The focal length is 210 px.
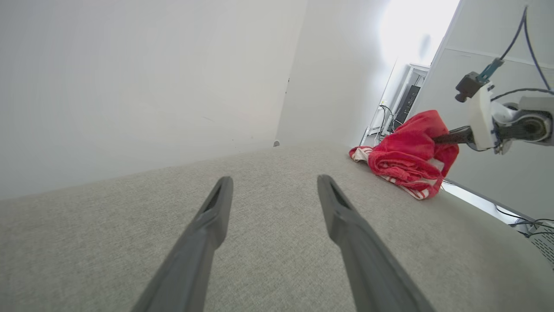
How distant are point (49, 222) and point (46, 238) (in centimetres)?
2.5

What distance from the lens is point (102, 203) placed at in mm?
226

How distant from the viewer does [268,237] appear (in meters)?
0.211

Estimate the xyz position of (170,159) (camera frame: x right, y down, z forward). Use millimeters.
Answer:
(-231, 29, 468)

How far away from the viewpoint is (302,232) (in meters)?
0.225

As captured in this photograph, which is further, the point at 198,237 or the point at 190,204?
the point at 190,204

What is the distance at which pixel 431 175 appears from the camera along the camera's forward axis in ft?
1.210

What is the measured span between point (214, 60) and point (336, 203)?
0.447m

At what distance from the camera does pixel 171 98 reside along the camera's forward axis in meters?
0.420

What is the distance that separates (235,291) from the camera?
158mm

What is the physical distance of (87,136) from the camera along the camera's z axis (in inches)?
13.36

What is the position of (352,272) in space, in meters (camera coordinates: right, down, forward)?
(0.024, 0.039, 0.065)

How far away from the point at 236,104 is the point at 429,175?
432 mm

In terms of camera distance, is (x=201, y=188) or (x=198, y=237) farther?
(x=201, y=188)

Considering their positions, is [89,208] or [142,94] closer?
[89,208]

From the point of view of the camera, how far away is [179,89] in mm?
424

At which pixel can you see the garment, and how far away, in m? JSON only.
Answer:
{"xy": [407, 158], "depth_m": 0.387}

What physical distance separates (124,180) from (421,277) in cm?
35.8
